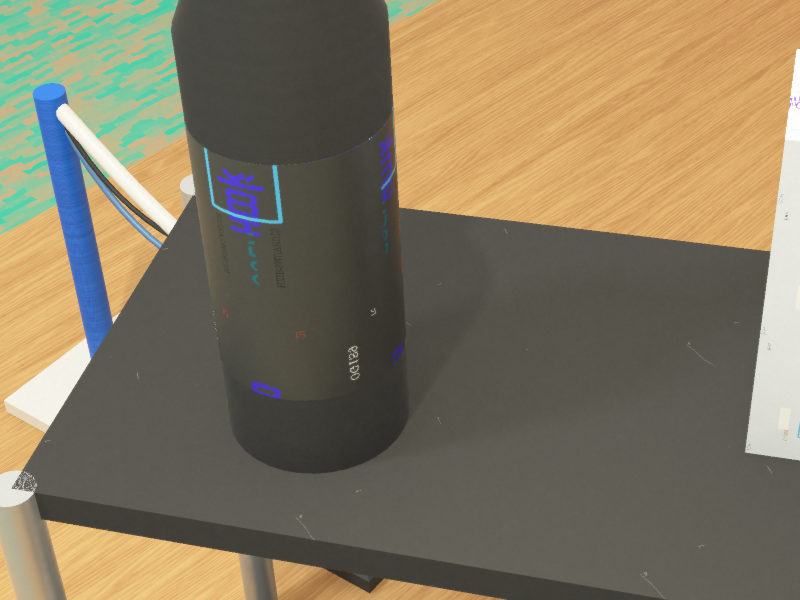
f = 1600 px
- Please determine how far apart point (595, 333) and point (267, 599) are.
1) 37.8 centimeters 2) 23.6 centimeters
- 1)
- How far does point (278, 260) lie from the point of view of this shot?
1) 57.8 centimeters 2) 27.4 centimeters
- 1)
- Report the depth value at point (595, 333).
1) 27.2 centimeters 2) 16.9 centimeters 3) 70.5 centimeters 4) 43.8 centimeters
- 3)
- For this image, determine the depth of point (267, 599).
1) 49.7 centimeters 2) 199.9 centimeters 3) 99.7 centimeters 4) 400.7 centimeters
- 3)
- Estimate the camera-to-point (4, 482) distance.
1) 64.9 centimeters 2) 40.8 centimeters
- 1)
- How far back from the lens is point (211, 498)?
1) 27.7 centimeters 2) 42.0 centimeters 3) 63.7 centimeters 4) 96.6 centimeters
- 3)
